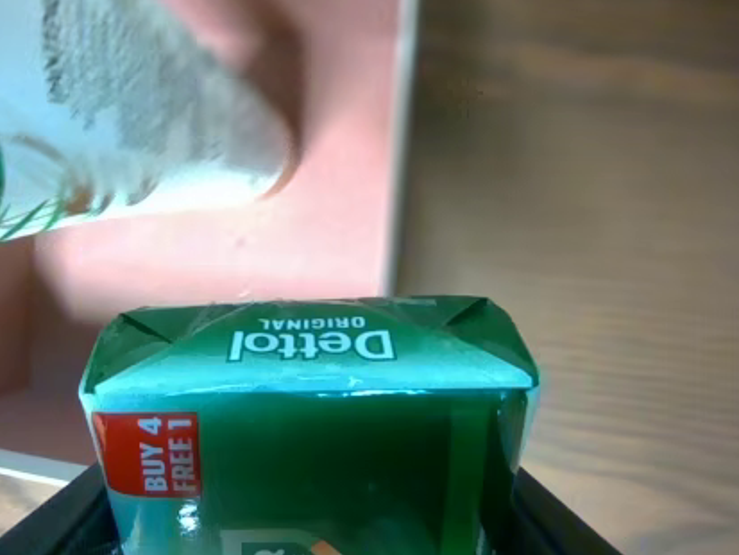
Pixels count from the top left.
1. Could you tell me how far apart the green Dettol packet near (312, 432) and the spot at (362, 197) really are? In meters, please.
0.217
2. Could you tell me how far apart the spot at (627, 398) and the spot at (303, 326) really are? In meters, please.
0.243
3. Could you tell me how far apart the spot at (197, 459) and the spot at (482, 163) really are? In meters, please.
0.229
4. Could you tell me how far apart the spot at (736, 342) and the spot at (181, 95) really are? In meters, please.
0.252
